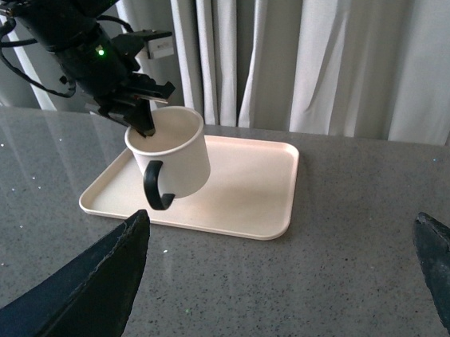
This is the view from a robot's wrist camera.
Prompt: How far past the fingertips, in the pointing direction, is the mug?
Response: around 22.8cm

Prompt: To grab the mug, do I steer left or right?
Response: left

